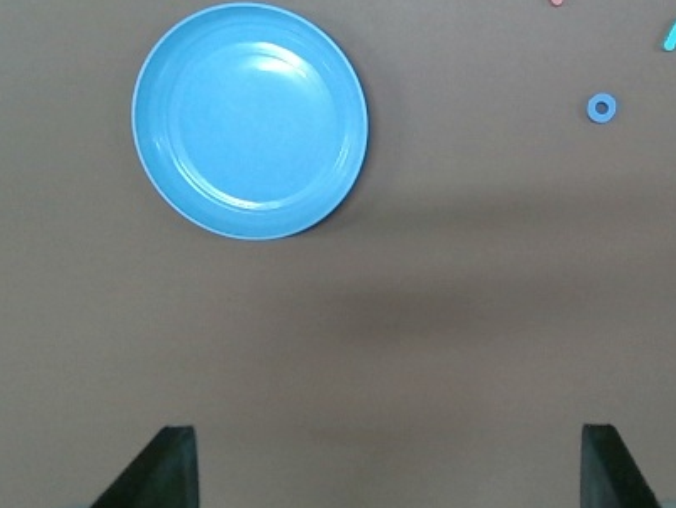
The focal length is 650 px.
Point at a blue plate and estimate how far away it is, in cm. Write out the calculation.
Pixel: (249, 108)
Endpoints: (133, 121), (367, 121)
Apparent size = 367 − 133 = 234 px
Real size ≈ 19.6 cm
Distance = focal length × real size / apparent size = 650 × 19.6 / 234 = 54.4 cm
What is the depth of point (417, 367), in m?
0.61
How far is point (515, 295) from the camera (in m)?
0.59
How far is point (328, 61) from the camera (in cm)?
54.4
